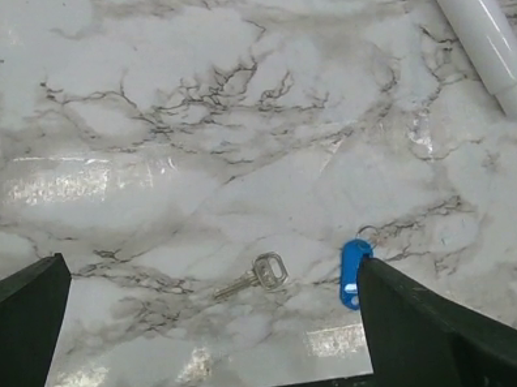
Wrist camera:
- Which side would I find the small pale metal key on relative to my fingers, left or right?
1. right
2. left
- 1
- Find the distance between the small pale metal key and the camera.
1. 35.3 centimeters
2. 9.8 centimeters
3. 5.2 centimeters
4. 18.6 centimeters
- 1
